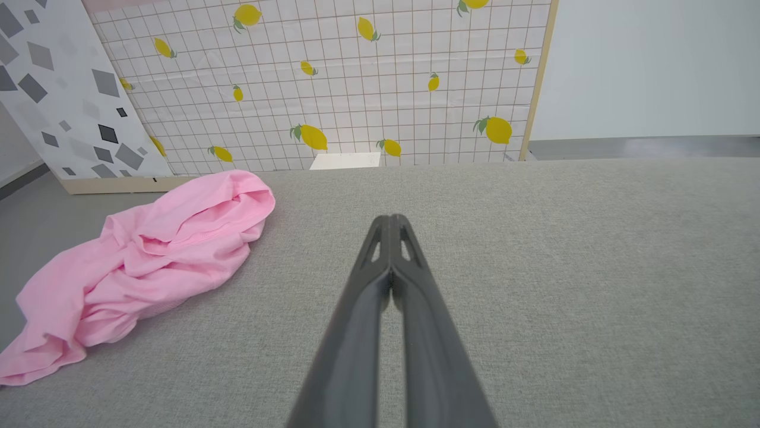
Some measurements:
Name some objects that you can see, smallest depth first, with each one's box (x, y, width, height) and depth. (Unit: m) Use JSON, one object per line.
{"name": "pink cloth", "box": [0, 171, 275, 214], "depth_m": 0.250}
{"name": "white patterned board", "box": [90, 0, 460, 175], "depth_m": 0.850}

